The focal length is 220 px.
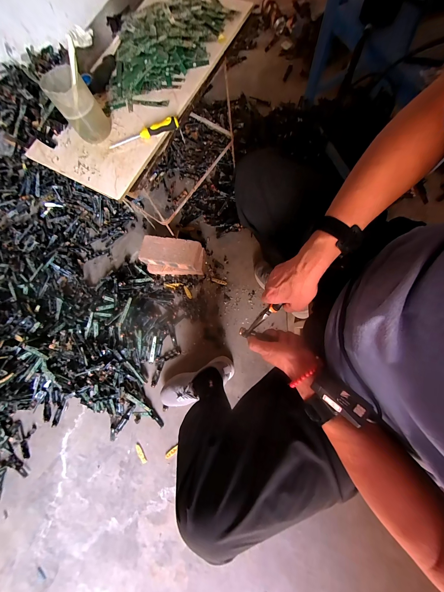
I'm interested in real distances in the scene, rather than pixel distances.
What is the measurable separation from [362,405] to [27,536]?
1.063 m

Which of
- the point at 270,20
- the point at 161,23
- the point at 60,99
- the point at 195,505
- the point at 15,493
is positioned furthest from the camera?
the point at 270,20

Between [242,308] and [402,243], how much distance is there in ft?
1.798

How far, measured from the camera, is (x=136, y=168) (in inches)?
18.82

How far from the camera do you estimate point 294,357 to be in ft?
1.160

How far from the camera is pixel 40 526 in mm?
693

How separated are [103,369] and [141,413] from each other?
0.651 ft

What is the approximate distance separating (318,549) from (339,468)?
0.598 metres

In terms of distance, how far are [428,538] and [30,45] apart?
186.7cm

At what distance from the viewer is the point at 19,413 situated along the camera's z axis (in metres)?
0.782

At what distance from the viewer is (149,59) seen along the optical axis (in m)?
0.477

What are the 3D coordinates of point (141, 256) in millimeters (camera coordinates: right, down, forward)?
(-291, -145, 809)

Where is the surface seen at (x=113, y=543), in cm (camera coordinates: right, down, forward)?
(-32.7, 74.8, 67.2)

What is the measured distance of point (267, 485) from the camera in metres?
0.299

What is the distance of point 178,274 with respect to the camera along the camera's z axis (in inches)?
34.06

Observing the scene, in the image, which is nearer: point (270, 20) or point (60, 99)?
point (60, 99)

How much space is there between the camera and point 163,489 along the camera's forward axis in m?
0.701

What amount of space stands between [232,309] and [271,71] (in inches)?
41.17

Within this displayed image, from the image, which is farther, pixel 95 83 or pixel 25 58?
pixel 25 58

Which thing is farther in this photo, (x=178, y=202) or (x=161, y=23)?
(x=178, y=202)

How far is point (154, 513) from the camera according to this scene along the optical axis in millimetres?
686

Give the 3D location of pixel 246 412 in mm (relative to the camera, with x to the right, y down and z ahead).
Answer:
(41, 192, 365)

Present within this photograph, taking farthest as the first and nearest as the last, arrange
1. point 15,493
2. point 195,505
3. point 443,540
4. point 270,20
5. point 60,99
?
point 270,20
point 15,493
point 60,99
point 195,505
point 443,540
